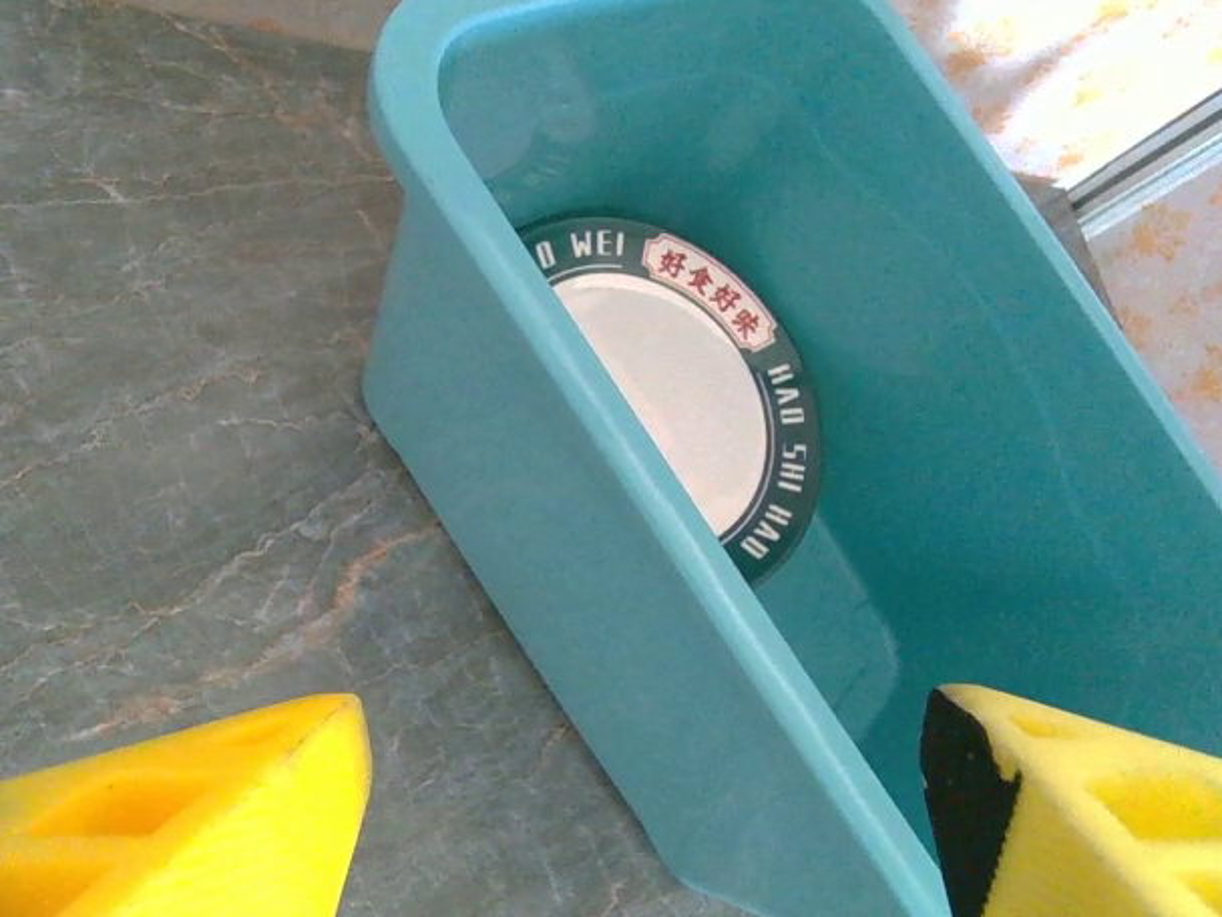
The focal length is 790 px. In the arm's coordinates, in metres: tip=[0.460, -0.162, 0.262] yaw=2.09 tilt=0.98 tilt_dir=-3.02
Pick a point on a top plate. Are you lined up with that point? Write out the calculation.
Top plate: at (674, 383)
Spot straight below the gripper: (318, 771)
Error right in the picture ≈ 0.129 m
Error up in the picture ≈ 0.171 m
Picture right, in the arm's axes = (cos(yaw), sin(yaw)) = (cos(2.09), sin(2.09)) = (-0.496, 0.868)
Picture up, in the arm's axes = (-sin(yaw), cos(yaw)) = (-0.868, -0.496)
Move = error right · picture right + error up · picture up = 0.129 · (-0.496, 0.868) + 0.171 · (-0.868, -0.496) = (-0.212, 0.027) m
Goal = tip + move = (0.460, -0.162) + (-0.212, 0.027) = (0.248, -0.135) m
Length of the move = √((-0.212)² + 0.027²) = 0.214 m
Lined up (within 0.02 m)? 0.214 ≥ 0.02, so no
